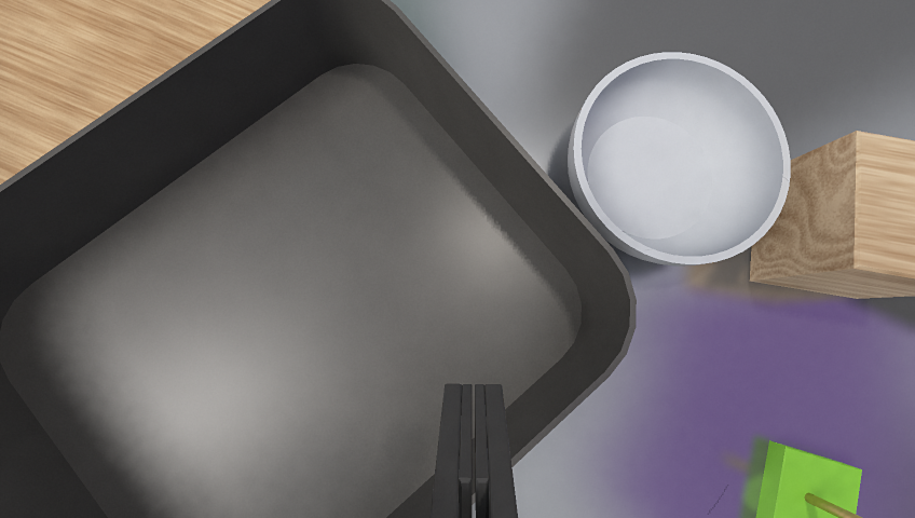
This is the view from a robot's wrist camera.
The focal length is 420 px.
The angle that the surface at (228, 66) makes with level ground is 90 deg.
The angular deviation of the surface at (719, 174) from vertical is 49 deg.
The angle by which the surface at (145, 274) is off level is 0 deg.
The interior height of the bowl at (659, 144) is 28 mm.
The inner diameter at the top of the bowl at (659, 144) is 88 mm.
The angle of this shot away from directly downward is 8 deg.
